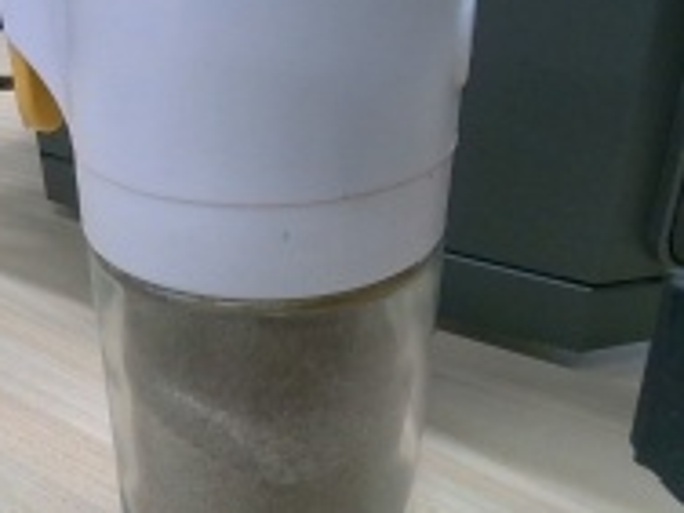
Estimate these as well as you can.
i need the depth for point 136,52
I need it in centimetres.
approx. 9.6cm
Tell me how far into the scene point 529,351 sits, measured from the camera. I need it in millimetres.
approx. 245mm
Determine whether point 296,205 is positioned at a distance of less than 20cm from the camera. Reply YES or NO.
YES
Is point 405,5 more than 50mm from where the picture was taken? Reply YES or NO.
YES
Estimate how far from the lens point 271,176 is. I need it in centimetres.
approx. 10.2cm
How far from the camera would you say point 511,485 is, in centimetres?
approx. 19.7cm
